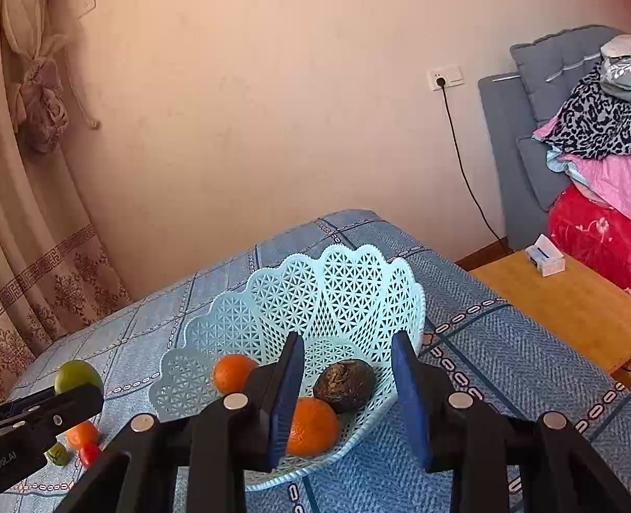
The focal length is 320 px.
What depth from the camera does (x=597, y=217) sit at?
0.826m

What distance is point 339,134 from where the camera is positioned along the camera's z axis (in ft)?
3.801

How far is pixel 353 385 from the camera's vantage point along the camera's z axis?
0.183 meters

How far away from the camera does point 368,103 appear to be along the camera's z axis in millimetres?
1135

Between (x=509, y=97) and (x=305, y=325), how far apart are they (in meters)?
1.419

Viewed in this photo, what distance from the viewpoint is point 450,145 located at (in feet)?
4.089

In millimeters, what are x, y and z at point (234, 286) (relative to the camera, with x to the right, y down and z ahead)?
(-117, 43, 452)

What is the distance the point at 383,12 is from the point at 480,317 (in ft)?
4.313

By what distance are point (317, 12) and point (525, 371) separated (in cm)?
130.9

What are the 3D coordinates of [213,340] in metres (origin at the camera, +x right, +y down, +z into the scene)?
(-0.097, 0.079, 0.284)

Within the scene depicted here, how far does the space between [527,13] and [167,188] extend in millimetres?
1957

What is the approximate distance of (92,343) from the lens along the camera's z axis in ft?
1.521

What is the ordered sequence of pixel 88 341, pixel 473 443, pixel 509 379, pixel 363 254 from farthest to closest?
pixel 88 341
pixel 363 254
pixel 509 379
pixel 473 443

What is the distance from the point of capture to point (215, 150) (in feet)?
3.590

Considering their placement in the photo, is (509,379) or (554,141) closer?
(509,379)

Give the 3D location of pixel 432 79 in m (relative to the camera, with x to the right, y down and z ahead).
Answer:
(0.479, -0.757, 1.133)

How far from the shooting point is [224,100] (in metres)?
1.037

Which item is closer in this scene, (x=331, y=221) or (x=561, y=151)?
(x=331, y=221)

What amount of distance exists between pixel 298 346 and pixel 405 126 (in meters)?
1.268

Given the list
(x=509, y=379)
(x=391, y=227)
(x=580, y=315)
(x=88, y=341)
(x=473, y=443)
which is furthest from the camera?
(x=580, y=315)

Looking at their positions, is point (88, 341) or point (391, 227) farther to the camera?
point (88, 341)

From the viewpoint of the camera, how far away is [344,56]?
1055 millimetres

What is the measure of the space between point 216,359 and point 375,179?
1.103 m
